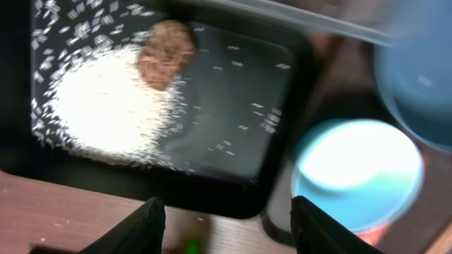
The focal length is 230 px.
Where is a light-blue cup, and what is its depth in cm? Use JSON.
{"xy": [358, 173], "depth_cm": 26.3}
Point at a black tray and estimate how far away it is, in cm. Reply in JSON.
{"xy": [219, 193], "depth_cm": 26.2}
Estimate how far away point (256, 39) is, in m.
0.22
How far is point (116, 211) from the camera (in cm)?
27.9
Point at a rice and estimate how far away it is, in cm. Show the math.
Pixel: (111, 111)
Edge pixels: (51, 88), (171, 118)
Apparent size = √((171 − 51)² + (118 − 88)²) = 124 px
Actual size ≈ 12.3 cm
Distance from the camera = focal length × actual size / apparent size = 230 × 12.3 / 124 = 22.8 cm
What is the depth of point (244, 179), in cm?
26.6
